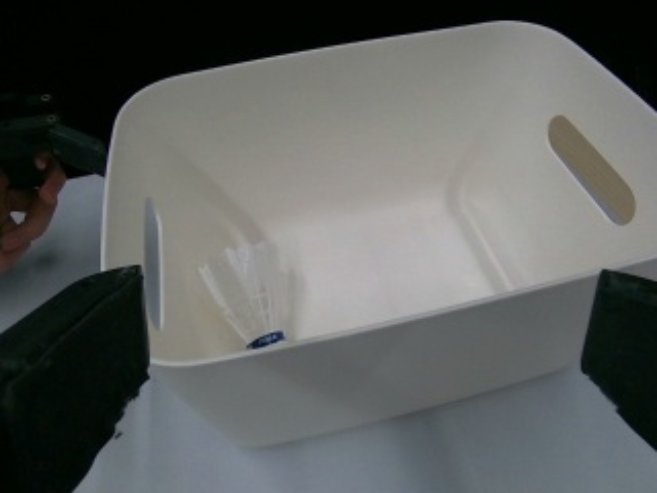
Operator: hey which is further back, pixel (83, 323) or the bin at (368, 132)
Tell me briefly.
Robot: Comparing the bin at (368, 132) and pixel (83, 323), the more distant object is the bin at (368, 132).
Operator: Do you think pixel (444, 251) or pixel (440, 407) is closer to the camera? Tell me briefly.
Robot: Of pixel (444, 251) and pixel (440, 407), the lower depth value goes to pixel (440, 407).
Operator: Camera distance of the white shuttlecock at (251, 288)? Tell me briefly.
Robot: The white shuttlecock at (251, 288) sits 292 mm from the camera.
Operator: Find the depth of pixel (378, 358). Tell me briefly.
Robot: The depth of pixel (378, 358) is 181 mm.
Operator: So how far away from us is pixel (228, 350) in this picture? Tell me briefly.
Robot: The range from the camera to pixel (228, 350) is 294 mm.
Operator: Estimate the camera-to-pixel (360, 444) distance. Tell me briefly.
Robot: The camera is separated from pixel (360, 444) by 273 mm.
